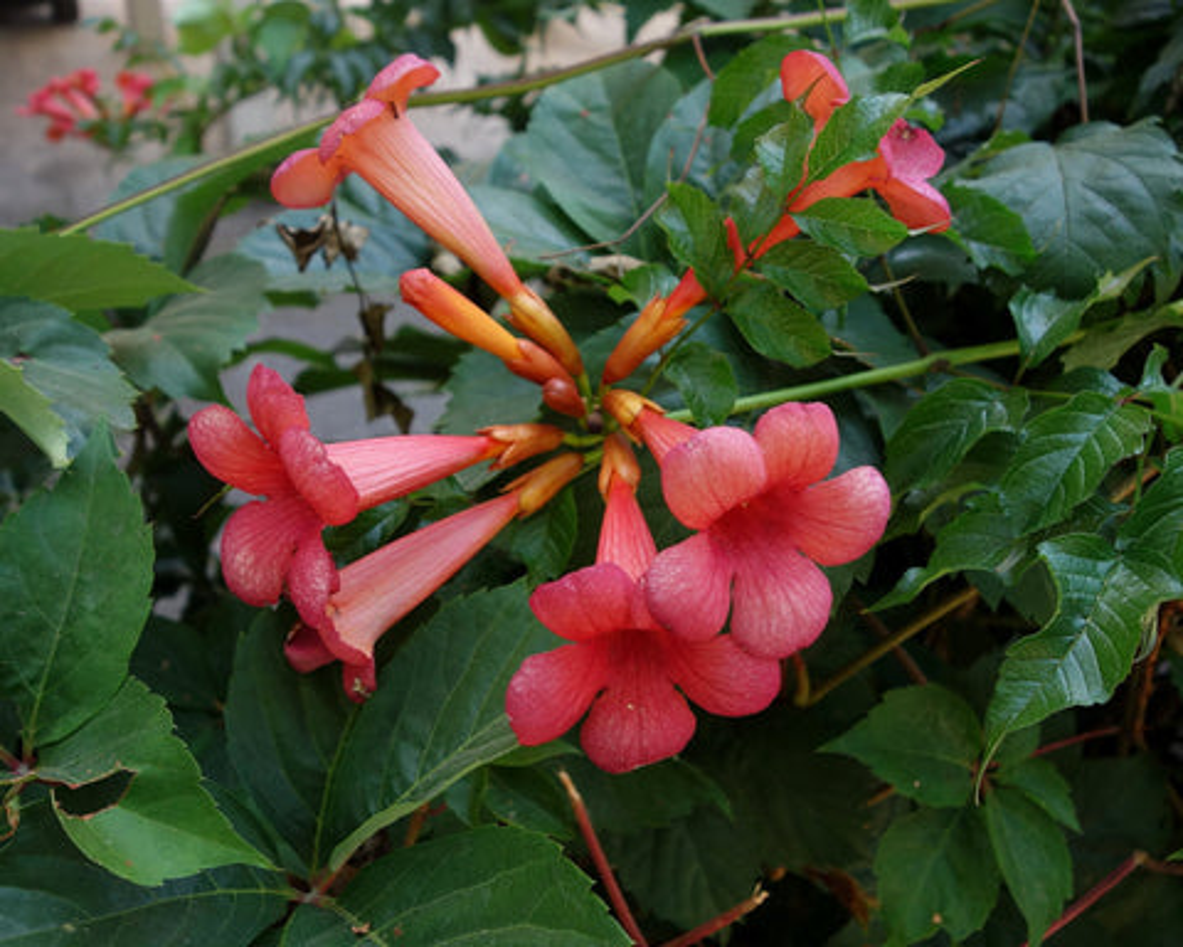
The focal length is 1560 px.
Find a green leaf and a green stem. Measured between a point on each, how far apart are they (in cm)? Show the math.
Green leaf: pixel (432, 713), depth ≈ 29.3 cm
Green stem: pixel (871, 378), depth ≈ 31.2 cm
Offset across the image ≈ 10.7 cm
Depth offset = 31.2 − 29.3 = 1.9 cm
Distance = √(offset across the image² + depth offset²) = √(10.7² + 1.9²) = 10.9 cm
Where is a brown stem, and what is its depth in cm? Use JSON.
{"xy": [888, 644], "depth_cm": 34.1}
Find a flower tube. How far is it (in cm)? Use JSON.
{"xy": [627, 652], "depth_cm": 27.0}
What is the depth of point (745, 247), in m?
0.282
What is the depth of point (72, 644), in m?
0.274
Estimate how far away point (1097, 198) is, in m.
0.315
